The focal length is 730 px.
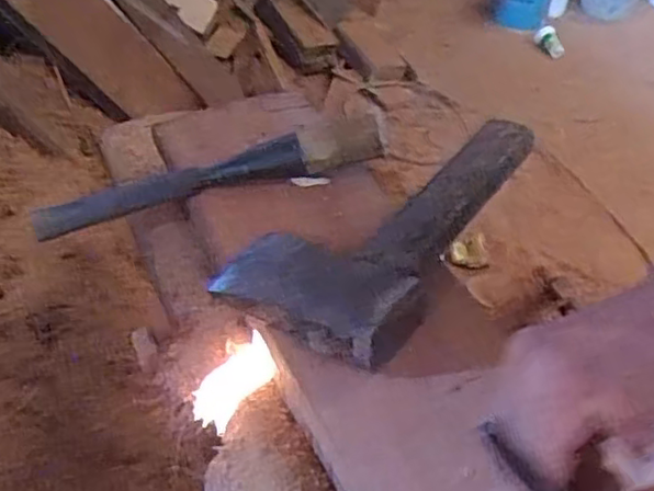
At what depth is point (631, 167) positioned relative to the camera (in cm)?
211.3

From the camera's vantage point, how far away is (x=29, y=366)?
75.7cm

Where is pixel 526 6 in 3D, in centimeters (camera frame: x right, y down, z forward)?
(63.8, -76.8, 235.0)

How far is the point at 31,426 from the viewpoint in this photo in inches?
27.64

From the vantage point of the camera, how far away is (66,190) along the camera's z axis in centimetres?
103.5

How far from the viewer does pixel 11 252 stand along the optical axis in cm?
87.0

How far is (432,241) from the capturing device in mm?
446

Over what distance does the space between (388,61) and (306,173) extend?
5.339 ft

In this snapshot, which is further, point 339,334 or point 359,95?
point 359,95

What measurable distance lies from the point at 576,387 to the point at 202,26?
1.366 metres

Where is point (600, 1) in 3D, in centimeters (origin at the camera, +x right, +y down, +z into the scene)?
(96.5, -86.1, 258.3)

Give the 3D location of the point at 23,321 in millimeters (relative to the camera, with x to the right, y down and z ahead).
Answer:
(-326, 82, 794)

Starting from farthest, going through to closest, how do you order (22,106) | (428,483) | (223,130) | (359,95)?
(359,95) > (22,106) > (223,130) > (428,483)

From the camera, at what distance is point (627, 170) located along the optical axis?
6.895 feet

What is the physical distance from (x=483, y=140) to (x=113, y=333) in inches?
21.13

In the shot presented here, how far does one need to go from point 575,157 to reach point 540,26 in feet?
1.940

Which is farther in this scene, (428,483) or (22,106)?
(22,106)

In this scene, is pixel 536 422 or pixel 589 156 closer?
pixel 536 422

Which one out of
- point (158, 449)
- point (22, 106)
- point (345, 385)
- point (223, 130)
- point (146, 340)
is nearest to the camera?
point (345, 385)

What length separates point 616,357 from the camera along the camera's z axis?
9.22 inches

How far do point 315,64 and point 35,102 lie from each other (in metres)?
0.913

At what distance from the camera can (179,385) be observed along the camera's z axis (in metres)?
0.476

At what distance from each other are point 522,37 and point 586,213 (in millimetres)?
785
